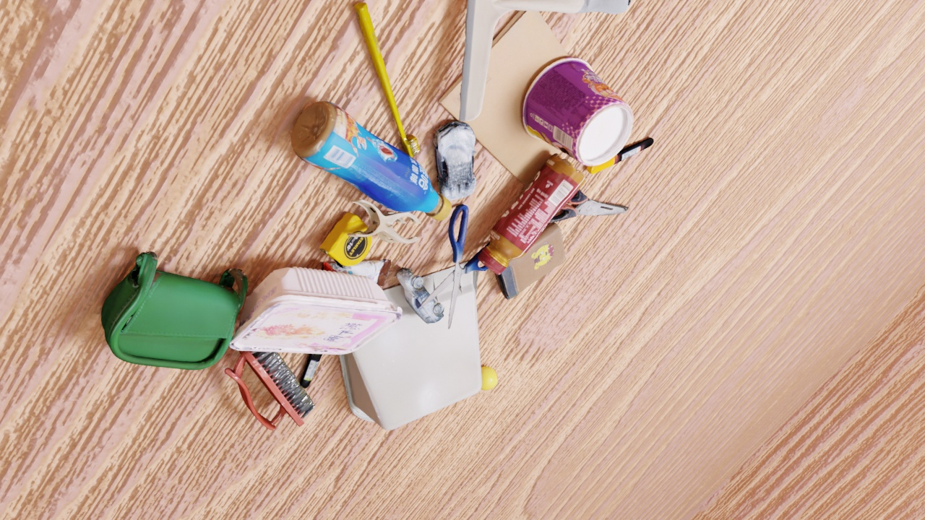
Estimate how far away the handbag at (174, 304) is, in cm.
70.8
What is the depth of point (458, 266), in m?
0.884
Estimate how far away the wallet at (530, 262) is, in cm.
99.8
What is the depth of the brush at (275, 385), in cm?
84.6
